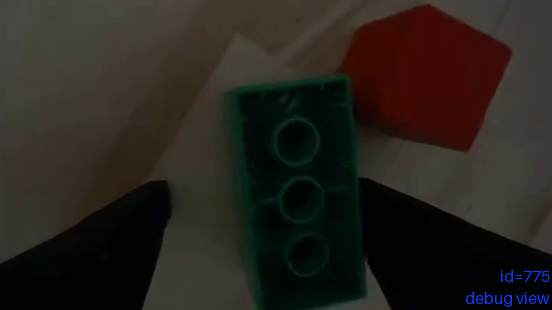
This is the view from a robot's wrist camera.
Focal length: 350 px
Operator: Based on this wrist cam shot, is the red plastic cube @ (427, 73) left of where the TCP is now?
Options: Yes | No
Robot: No
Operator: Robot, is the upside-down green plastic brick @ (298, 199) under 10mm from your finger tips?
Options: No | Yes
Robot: No
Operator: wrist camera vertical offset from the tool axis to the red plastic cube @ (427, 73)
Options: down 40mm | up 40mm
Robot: up 40mm
